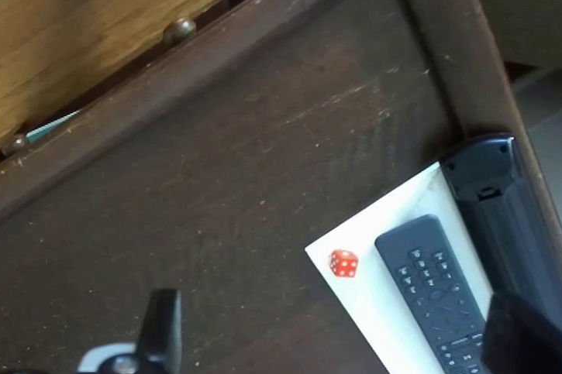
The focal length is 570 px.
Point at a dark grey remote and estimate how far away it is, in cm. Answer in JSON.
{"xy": [413, 246], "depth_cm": 39.3}
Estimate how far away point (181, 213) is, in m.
0.40
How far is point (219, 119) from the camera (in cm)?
37.3
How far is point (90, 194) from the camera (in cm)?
38.3
